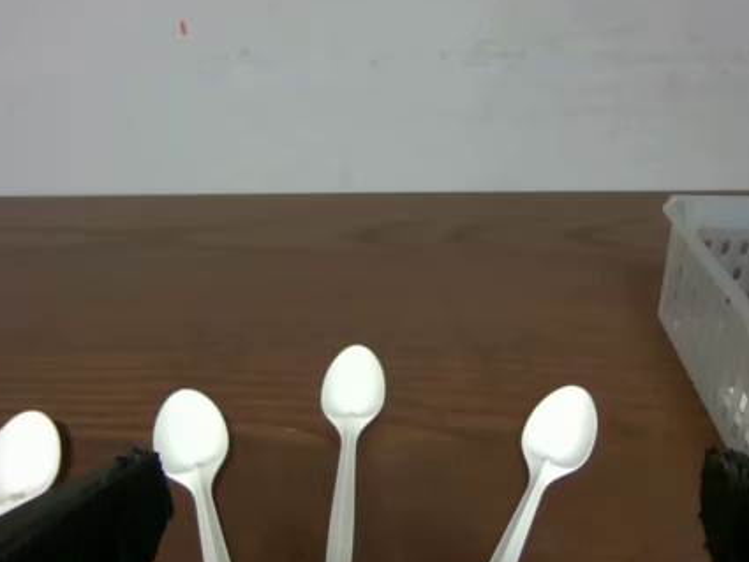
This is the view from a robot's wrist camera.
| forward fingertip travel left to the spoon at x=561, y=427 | 178mm |
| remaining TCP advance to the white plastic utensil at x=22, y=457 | 153mm |
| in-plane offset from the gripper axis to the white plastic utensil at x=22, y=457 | 210mm to the left, then 140mm down |
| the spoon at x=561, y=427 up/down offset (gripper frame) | 140mm down |
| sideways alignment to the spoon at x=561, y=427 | 74mm to the right |
